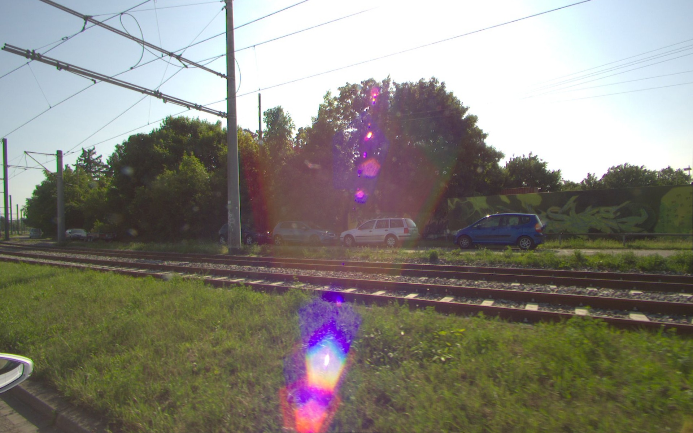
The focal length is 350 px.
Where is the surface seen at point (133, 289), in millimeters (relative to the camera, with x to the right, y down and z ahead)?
(-3466, 1042, 5741)

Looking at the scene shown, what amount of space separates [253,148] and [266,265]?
16.5m

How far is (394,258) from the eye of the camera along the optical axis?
446 inches

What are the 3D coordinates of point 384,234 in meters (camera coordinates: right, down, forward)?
(1.88, 0.53, 17.84)

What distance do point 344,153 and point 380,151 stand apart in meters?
5.83

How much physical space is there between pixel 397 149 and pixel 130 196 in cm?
2761

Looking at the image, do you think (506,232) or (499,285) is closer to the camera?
(499,285)

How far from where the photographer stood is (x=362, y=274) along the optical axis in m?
8.47

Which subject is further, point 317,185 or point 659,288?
point 317,185

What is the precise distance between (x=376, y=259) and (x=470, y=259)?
2964mm

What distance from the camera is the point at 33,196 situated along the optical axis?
5297cm

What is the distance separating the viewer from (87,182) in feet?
182

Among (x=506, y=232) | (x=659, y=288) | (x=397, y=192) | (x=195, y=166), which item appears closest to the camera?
(x=659, y=288)

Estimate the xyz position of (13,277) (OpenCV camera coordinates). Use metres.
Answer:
(-6.87, 1.08, 7.30)

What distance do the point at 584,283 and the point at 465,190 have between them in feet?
92.6

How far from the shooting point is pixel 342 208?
27.3 meters

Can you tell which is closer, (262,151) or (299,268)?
(299,268)

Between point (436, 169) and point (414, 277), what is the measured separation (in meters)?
24.5

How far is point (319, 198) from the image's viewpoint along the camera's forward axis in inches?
926

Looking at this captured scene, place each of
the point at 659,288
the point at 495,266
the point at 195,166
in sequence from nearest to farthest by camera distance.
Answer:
the point at 659,288 → the point at 495,266 → the point at 195,166

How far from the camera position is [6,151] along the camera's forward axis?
148 feet

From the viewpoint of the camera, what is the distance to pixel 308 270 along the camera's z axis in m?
10.1

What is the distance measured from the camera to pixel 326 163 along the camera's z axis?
26652 mm
